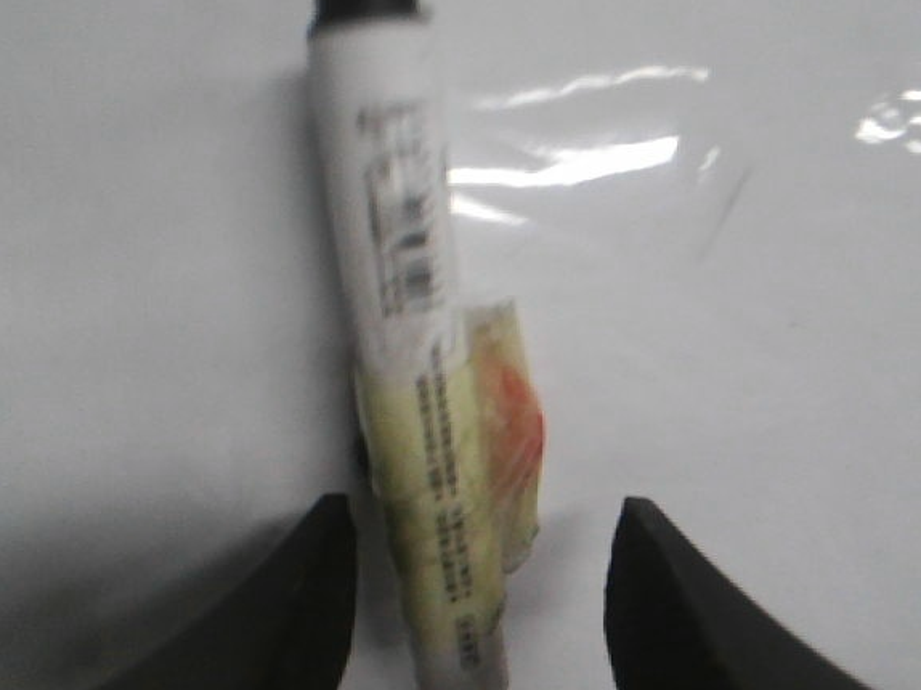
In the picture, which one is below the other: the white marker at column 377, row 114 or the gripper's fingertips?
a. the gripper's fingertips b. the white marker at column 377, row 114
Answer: a. the gripper's fingertips
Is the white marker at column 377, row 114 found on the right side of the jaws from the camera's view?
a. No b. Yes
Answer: a. No
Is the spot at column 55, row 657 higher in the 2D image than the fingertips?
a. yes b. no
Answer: b. no
